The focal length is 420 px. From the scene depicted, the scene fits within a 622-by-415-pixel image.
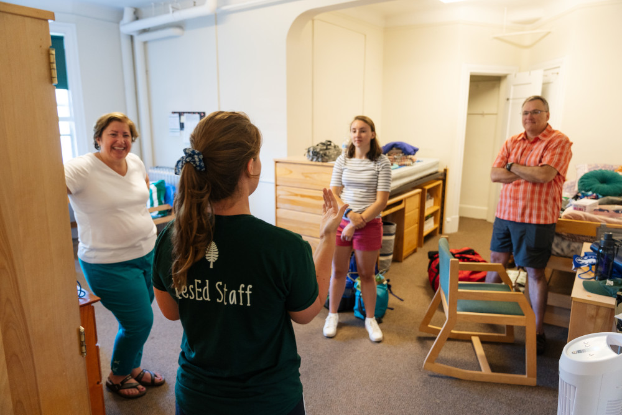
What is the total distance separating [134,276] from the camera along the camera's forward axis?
2.08 meters

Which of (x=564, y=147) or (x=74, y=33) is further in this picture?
(x=74, y=33)

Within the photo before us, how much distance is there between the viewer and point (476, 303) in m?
2.44

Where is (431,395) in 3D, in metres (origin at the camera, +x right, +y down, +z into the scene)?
(0.64, 1.00, 2.24)

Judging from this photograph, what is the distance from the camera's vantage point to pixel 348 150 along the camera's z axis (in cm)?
282

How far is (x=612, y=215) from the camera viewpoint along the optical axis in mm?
2828

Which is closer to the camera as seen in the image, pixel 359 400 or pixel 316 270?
pixel 316 270

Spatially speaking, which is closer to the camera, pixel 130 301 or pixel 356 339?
pixel 130 301

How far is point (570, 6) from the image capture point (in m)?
4.49

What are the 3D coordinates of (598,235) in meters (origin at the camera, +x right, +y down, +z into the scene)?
(1.54, 0.15, 2.25)

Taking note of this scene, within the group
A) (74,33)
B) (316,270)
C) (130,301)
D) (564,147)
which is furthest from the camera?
(74,33)

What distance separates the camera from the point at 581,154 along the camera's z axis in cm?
461

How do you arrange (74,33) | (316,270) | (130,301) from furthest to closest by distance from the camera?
1. (74,33)
2. (130,301)
3. (316,270)

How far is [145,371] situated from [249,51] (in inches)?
119

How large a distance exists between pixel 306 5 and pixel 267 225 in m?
3.19

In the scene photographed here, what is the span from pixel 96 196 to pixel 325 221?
50.1 inches

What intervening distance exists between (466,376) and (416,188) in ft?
8.48

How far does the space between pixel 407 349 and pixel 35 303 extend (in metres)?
2.11

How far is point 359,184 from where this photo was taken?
2.72 metres

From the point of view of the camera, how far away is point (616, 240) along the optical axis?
77.6 inches

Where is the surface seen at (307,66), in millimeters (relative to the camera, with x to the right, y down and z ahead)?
(-34, -1394, 4188)

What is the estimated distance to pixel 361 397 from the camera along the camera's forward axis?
2229 millimetres

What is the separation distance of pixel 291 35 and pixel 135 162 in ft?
7.36
